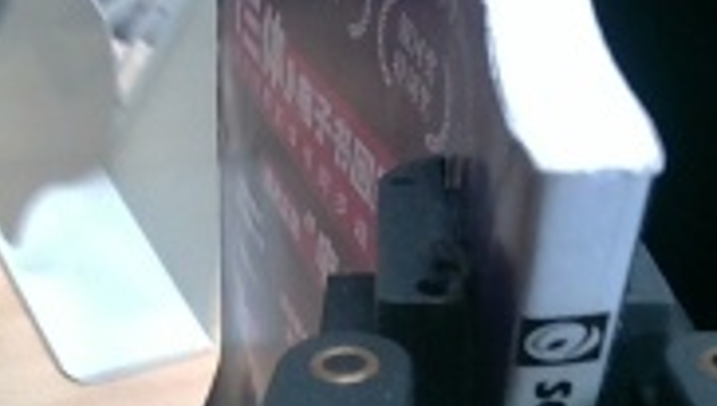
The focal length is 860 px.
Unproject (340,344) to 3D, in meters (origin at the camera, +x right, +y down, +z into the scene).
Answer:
(-0.001, 0.012, 0.075)

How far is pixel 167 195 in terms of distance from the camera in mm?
477

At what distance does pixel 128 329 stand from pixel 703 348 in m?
0.40

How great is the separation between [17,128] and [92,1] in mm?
85

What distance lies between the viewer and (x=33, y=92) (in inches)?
15.23

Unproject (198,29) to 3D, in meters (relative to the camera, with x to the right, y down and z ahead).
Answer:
(-0.084, -0.091, 0.453)

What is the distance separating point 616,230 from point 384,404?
0.073 feet

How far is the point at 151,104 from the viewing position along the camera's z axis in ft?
1.58

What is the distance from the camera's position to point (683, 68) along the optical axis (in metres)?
1.24

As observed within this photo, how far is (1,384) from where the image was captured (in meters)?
0.38

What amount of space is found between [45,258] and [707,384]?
41.6cm

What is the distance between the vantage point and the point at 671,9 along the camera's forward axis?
1.24 meters

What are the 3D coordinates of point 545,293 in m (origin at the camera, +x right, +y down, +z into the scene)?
(0.014, 0.007, 0.066)

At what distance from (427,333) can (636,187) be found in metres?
0.03

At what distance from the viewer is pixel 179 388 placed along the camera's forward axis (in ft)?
1.43

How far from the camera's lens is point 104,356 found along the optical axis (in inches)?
16.52

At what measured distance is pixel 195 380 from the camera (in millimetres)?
443
